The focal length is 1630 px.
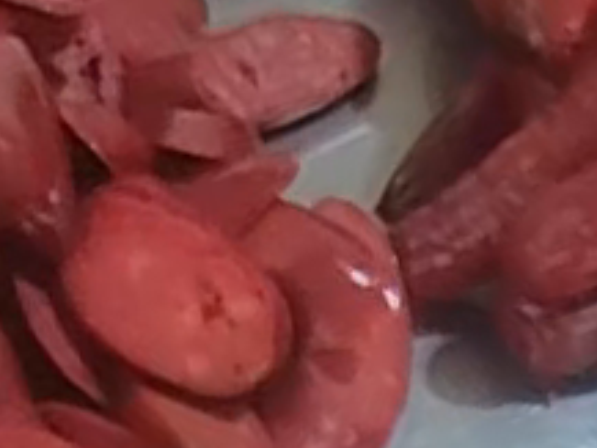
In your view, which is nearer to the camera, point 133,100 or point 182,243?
point 182,243

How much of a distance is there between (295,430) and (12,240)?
0.324ft

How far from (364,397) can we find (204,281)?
61 mm

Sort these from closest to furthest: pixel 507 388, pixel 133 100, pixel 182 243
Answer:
pixel 182 243 < pixel 507 388 < pixel 133 100

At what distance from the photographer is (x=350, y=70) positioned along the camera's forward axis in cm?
61.8

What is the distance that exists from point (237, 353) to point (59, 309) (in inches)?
2.26

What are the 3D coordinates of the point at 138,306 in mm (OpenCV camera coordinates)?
(-46, 24, 465)

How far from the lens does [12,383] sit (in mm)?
446

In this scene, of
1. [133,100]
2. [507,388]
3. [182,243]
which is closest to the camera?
[182,243]

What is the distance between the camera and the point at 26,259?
0.475 m

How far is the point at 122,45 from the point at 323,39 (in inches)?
2.98

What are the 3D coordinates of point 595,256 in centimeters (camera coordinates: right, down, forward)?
(8.8, 1.0, 48.2)

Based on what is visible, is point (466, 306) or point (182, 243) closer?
point (182, 243)

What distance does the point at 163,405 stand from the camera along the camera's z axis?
1.464 ft

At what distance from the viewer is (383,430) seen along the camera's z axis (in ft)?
1.583

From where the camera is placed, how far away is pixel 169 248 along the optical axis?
46.7 centimetres

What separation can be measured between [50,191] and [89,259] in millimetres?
23

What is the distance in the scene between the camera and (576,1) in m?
0.519

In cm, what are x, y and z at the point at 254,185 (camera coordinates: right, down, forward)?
(-1.4, -1.2, 50.2)

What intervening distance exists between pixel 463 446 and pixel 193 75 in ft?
0.600

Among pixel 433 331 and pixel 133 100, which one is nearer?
pixel 433 331

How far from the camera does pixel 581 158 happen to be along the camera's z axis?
0.507 meters

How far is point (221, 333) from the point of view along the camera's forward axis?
458 mm
